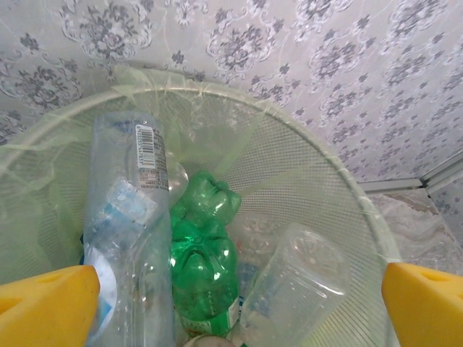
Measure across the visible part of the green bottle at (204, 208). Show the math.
Actual size ≈ 5.1 cm
Opposite edges: (183, 195), (228, 223)
Apparent size = sqrt((228 - 183)^2 + (223 - 195)^2) = 53 px
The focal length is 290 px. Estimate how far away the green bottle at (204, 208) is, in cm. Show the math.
Depth = focal length * actual size / apparent size = 290 * 5.1 / 53 = 27.9 cm
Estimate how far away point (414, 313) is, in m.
0.077
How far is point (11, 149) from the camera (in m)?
0.160
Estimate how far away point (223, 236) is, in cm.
23.0
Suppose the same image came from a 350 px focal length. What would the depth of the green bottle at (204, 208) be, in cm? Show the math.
Depth = focal length * actual size / apparent size = 350 * 5.1 / 53 = 33.7 cm
